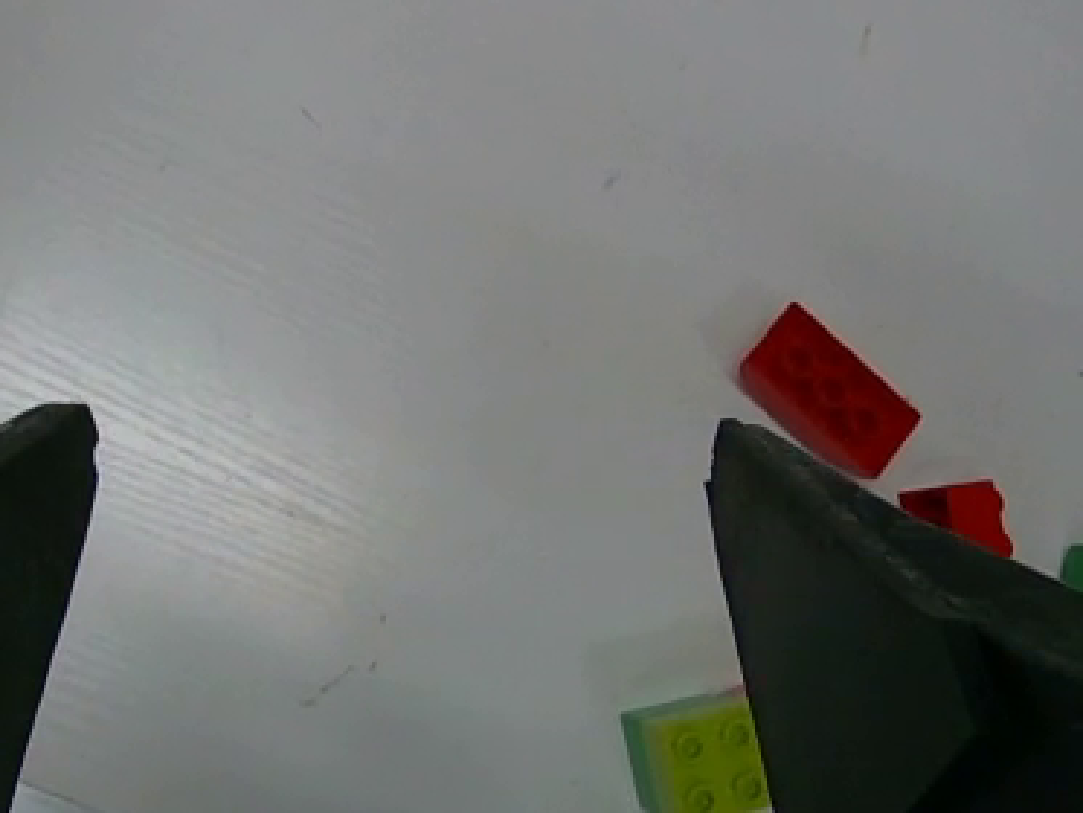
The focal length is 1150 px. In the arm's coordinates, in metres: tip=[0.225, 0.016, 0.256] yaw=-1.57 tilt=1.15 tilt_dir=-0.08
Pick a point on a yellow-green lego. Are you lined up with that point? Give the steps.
Yellow-green lego: pixel (695, 765)
Spot straight below the gripper: (291, 549)
Offset right in the image ~ 0.125 m
Offset up in the image ~ -0.066 m
Image right, in the arm's axes = (cos(yaw), sin(yaw)) = (cos(-1.57), sin(-1.57)) = (0.001, -1.000)
Image up, in the arm's axes = (-sin(yaw), cos(yaw)) = (1.000, 0.001)
Move = offset right * image right + offset up * image up = 0.125 * (0.001, -1.000) + (-0.066) * (1.000, 0.001) = (-0.066, -0.125) m
Target = tip + move = (0.225, 0.016) + (-0.066, -0.125) = (0.159, -0.109) m
Distance to move = sqrt((-0.066)**2 + (-0.125)**2) = 0.141 m
Lined up (within 0.02 m)? 0.141 >= 0.02, so no
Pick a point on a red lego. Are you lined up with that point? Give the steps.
Red lego: pixel (799, 373)
Spot straight below the gripper: (291, 549)
Offset right in the image ~ 0.175 m
Offset up in the image ~ 0.063 m
Image right, in the arm's axes = (cos(yaw), sin(yaw)) = (cos(-1.57), sin(-1.57)) = (0.001, -1.000)
Image up, in the arm's axes = (-sin(yaw), cos(yaw)) = (1.000, 0.001)
Move = offset right * image right + offset up * image up = 0.175 * (0.001, -1.000) + 0.063 * (1.000, 0.001) = (0.063, -0.175) m
Target = tip + move = (0.225, 0.016) + (0.063, -0.175) = (0.288, -0.159) m
Distance to move = sqrt(0.063**2 + (-0.175)**2) = 0.186 m
Lined up (within 0.02 m)? 0.186 >= 0.02, so no
